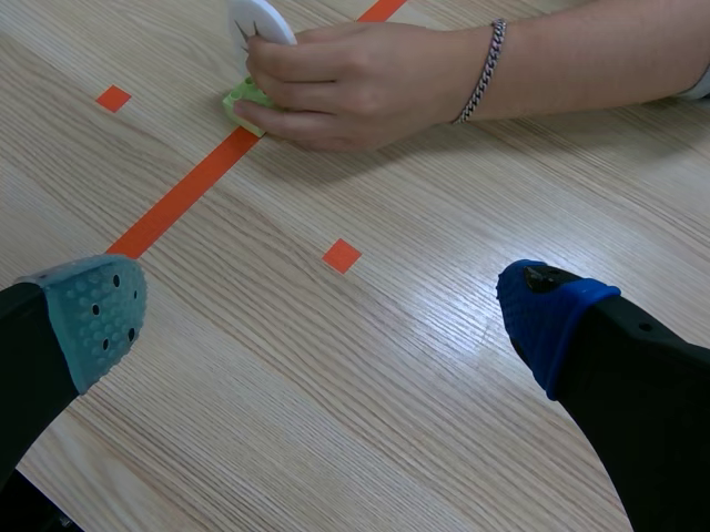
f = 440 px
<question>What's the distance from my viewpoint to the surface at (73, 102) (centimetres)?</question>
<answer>~32.4 centimetres</answer>
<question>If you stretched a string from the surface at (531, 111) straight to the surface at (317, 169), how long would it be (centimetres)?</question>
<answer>~16.5 centimetres</answer>
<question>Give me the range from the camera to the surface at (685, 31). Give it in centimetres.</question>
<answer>~29.6 centimetres</answer>
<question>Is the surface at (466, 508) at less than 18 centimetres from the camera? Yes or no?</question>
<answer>no</answer>
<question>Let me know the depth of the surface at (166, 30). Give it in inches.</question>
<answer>~14.2 inches</answer>
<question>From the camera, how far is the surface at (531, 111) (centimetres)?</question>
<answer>~32.0 centimetres</answer>
